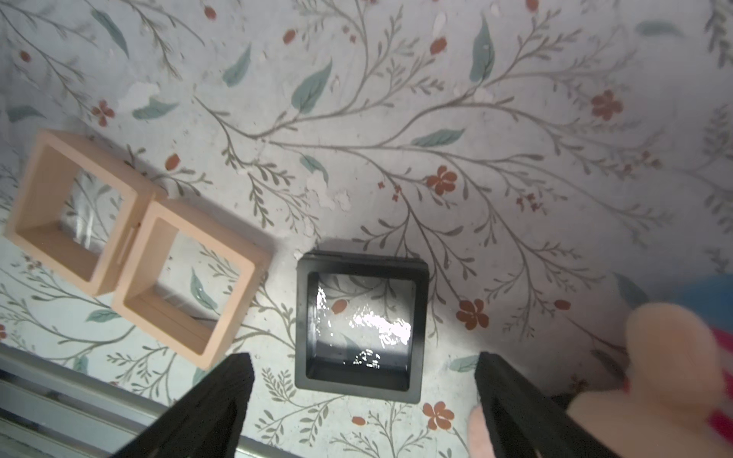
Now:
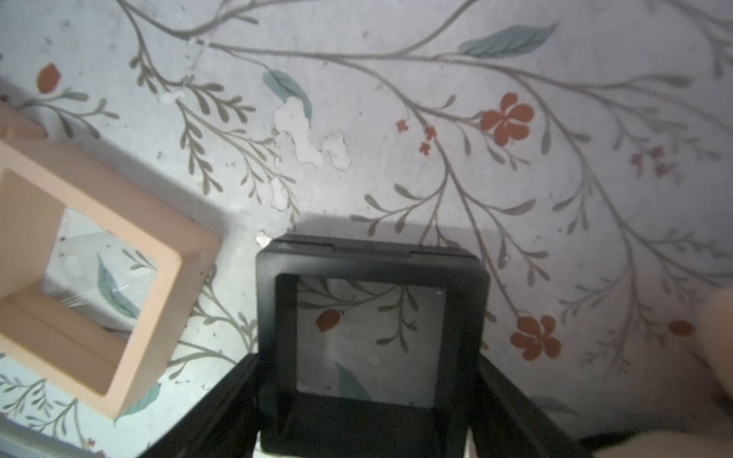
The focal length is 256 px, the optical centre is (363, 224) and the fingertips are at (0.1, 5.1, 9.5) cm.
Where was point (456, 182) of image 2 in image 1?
[415, 217]
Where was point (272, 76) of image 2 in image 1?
[305, 159]
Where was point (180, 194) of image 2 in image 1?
[248, 228]
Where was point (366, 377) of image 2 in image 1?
[364, 344]
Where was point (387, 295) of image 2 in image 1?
[376, 288]
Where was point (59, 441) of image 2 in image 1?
[153, 401]
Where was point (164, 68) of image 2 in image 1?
[242, 155]
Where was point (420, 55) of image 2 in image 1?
[390, 146]
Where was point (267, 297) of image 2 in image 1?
[302, 287]
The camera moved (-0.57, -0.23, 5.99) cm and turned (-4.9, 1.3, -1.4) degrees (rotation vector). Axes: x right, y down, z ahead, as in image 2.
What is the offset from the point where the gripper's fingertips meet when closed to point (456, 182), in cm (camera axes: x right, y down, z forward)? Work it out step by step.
Same point in image 1: (415, 217)
Lens distortion: small
Without the rotation = (415, 217) rotated by (4.9, -1.3, 1.4) degrees = (410, 196)
Shift in x = 410 − 456 = -46 px
Pixels from centre = 410 − 363 = 47 px
Depth = (focal length × move right − pixels from centre × move ahead) ÷ shift = (256 × (-0.57) − 47 × 5.99) ÷ (-46) = (-145.92 − 281.53) ÷ (-46) = -427.45 ÷ (-46) = 9.3 cm
Right of the camera = (x − centre x) × depth ÷ focal length = (456 − 363) × 9.3 ÷ 256 = 3.4 cm
Down from the camera = (y − centre y) × depth ÷ focal length = (182 − 224) × 9.3 ÷ 256 = -1.5 cm
From the fingertips = (right, down, depth) − fingertips = (3.4, -1.5, 9.3) − (0.1, 5.1, 9.5) = (3.3, -6.6, -0.2) cm
Between the fingers? no
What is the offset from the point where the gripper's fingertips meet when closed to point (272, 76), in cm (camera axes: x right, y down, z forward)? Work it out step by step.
Same point in image 1: (305, 159)
Lens distortion: small
Without the rotation = (305, 159) rotated by (4.9, -1.3, 1.4) degrees = (299, 133)
Shift in y = 133 − 76 = 57 px
Pixels from centre = 133 − 224 = -91 px
Depth = (focal length × move down − pixels from centre × move ahead) ÷ shift = (256 × (-0.23) − (-91) × 5.99) ÷ 57 = (-58.88 − (-545.09)) ÷ 57 = 486.21 ÷ 57 = 8.5 cm
Right of the camera ≈ -3.1 cm
Down from the camera ≈ -4.6 cm
From the fingertips = (right, down, depth) − fingertips = (-3.1, -4.6, 8.5) − (0.1, 5.1, 9.5) = (-3.2, -9.7, -1.0) cm
Between the fingers? no
